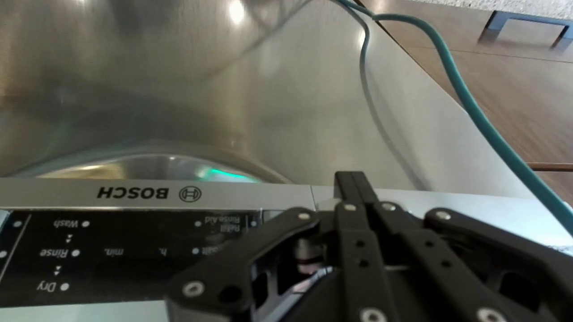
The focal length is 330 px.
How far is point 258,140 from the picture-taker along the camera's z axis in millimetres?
273

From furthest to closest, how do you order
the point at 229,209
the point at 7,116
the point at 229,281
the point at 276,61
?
the point at 276,61
the point at 7,116
the point at 229,209
the point at 229,281

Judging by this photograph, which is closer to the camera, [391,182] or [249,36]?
[391,182]

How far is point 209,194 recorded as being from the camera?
181 mm

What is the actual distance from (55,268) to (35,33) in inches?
13.78

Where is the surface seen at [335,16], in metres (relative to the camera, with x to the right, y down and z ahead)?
(0.085, -0.264, 0.596)

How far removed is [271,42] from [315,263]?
0.410 meters

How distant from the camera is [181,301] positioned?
81 mm

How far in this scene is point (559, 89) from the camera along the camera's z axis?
0.472m

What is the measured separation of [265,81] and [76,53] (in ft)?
0.665

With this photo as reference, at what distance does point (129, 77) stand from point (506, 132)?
1.304ft

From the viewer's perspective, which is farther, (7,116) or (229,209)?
(7,116)

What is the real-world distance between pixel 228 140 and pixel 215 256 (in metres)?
0.178

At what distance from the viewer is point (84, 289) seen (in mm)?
139

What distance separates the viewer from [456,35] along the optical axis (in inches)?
23.84

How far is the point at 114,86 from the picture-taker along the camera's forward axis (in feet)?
1.025

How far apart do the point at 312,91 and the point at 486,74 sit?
0.288 metres

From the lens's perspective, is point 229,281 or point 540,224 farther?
point 540,224

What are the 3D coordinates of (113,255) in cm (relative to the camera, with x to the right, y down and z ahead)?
(-8.0, 4.3, 15.0)

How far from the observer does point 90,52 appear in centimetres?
36.0

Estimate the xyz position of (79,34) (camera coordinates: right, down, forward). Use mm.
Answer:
(-248, -152, 390)

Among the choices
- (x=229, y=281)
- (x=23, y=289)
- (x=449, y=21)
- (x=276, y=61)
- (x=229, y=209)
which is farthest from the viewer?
(x=449, y=21)

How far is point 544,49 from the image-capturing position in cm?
61.7
